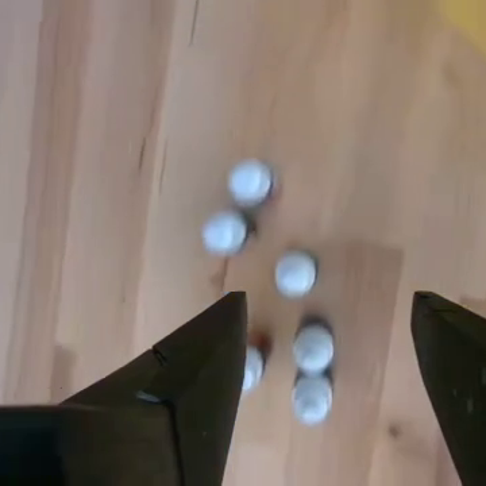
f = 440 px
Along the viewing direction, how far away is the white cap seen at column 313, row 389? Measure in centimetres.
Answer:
19.0 centimetres
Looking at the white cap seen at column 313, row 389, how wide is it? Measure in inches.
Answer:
0.6 inches
